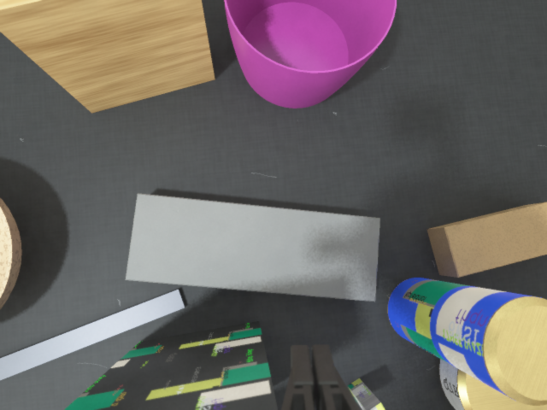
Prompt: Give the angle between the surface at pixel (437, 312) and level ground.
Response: Around 90 deg.

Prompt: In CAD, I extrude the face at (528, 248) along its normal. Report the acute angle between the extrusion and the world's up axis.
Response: Around 0 deg.

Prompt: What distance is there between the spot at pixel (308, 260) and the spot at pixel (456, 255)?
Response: Around 11.7 cm.

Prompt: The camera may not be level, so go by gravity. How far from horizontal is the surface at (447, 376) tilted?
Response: Around 90 deg.

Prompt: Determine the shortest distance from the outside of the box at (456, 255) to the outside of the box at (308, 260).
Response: Around 5.1 cm.

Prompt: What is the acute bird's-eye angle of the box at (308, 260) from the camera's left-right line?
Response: Around 5 deg.

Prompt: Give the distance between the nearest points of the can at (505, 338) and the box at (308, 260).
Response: Around 1.9 cm.

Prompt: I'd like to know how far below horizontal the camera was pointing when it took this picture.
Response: Around 82 deg.

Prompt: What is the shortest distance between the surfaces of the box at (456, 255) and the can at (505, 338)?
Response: Around 0.9 cm.

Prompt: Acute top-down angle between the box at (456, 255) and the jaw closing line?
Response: Around 12 deg.

